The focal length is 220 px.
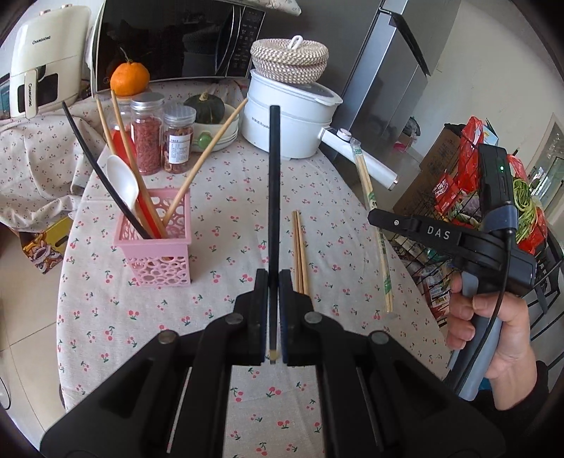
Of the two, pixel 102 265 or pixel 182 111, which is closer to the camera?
pixel 102 265

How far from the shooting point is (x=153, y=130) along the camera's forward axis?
0.979 feet

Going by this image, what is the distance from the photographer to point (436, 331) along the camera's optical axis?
0.938 feet

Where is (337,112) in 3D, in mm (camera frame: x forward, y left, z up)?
(591, -202, 337)

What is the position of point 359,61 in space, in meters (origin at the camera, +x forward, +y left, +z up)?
(0.462, -0.252, 0.463)

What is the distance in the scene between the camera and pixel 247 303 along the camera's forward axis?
0.277 ft

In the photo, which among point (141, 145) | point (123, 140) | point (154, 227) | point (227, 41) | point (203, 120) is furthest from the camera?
point (227, 41)

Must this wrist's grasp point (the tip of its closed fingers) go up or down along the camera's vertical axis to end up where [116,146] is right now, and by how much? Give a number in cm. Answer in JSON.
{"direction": "up", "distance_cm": 11.3}

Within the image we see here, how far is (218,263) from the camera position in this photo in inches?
11.32

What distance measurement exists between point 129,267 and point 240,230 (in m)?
0.18

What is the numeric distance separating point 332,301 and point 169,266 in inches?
8.86

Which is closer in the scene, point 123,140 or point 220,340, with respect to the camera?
point 220,340

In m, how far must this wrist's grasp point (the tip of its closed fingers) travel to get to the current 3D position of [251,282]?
0.16

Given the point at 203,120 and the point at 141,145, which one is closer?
the point at 141,145

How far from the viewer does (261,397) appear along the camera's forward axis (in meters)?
0.18

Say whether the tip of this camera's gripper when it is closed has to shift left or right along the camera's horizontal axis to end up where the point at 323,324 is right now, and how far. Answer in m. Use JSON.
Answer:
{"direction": "right", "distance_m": 0.019}

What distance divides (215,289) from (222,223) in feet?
0.37

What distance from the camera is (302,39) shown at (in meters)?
0.35

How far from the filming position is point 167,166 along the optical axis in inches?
14.43

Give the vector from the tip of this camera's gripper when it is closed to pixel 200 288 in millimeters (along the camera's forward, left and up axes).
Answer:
(125, 92, -50)

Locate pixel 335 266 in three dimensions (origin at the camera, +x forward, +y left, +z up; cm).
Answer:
(34.1, -10.3, -7.4)

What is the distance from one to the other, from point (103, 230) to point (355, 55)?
73.2 centimetres

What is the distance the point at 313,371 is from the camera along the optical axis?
0.708 ft

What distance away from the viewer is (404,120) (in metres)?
0.98

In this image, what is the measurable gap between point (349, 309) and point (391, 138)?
3.638 ft

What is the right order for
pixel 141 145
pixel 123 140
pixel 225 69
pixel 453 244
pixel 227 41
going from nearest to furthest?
pixel 453 244
pixel 123 140
pixel 141 145
pixel 227 41
pixel 225 69

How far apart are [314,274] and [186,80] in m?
0.60
